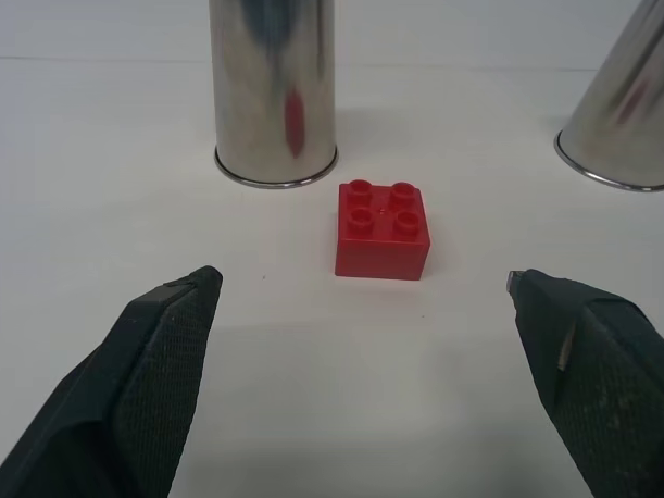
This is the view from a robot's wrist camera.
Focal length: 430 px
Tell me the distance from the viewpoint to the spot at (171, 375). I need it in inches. That's 2.9 in.
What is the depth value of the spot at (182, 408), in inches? The camera is 3.1 in from the spot at (182, 408).
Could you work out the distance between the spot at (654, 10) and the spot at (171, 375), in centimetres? They're about 22.8 cm apart.
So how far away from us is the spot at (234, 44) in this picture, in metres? Roughly 0.161 m from the viewpoint.
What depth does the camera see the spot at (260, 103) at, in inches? It's 6.9 in away.
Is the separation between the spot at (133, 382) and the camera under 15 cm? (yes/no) yes
